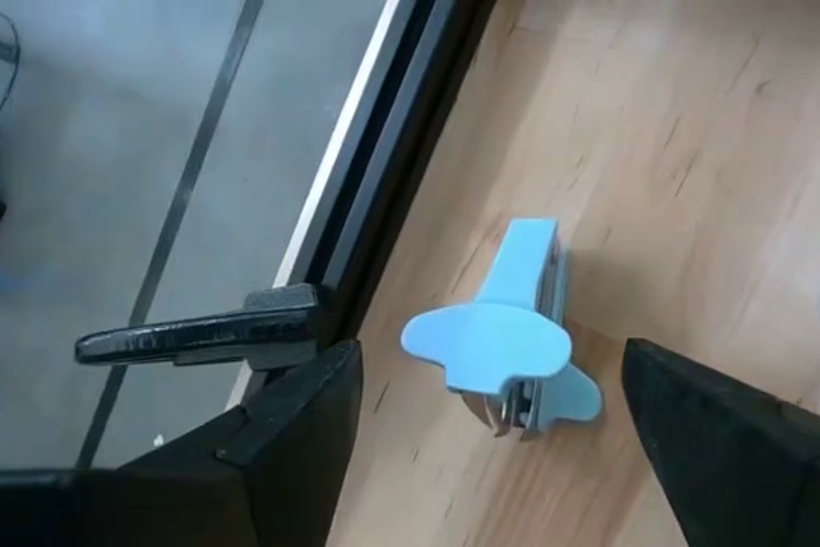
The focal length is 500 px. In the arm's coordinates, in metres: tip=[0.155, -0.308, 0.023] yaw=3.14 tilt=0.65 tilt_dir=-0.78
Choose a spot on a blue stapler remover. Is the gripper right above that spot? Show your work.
Blue stapler remover: at (507, 342)
Where the gripper would land: (503, 357)
Offset right in the image ~ 0.005 m
Offset up in the image ~ 0.004 m
Image right, in the arm's axes = (cos(yaw), sin(yaw)) = (cos(3.14), sin(3.14)) = (-1.000, 0.002)
Image up, in the arm's axes = (-sin(yaw), cos(yaw)) = (-0.002, -1.000)
Move = offset right * image right + offset up * image up = 0.005 * (-1.000, 0.002) + 0.004 * (-0.002, -1.000) = (-0.005, -0.004) m
Goal = tip + move = (0.155, -0.308) + (-0.005, -0.004) = (0.150, -0.312) m
Length of the move = sqrt((-0.005)**2 + (-0.004)**2) = 0.006 m
Lined up (within 0.02 m)? 0.006 < 0.02, so yes
